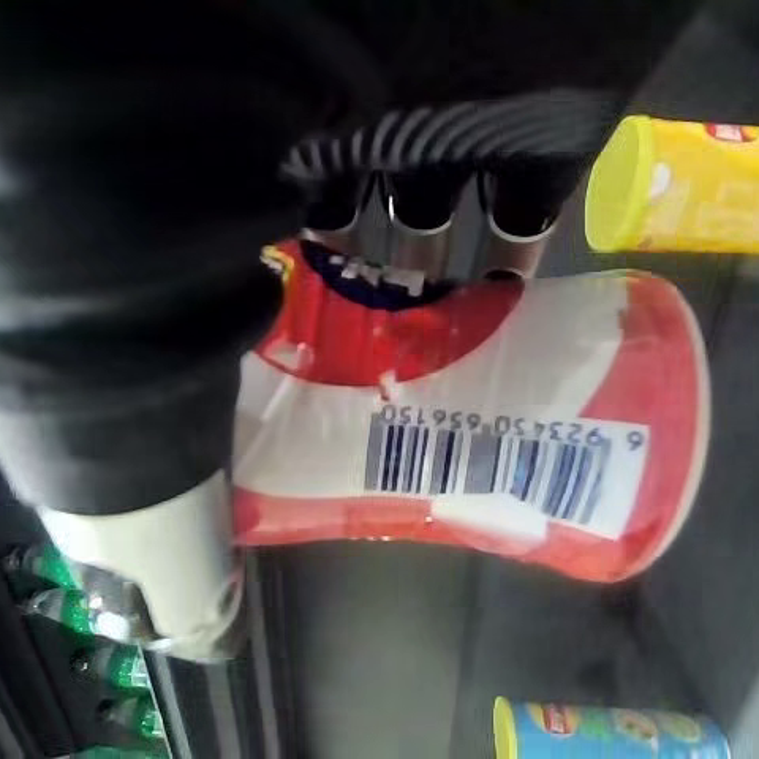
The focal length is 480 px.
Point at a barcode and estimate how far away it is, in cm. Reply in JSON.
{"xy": [413, 459], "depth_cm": 8.8}
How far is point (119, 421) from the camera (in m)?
0.06
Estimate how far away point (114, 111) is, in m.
0.04
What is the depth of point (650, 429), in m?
0.08
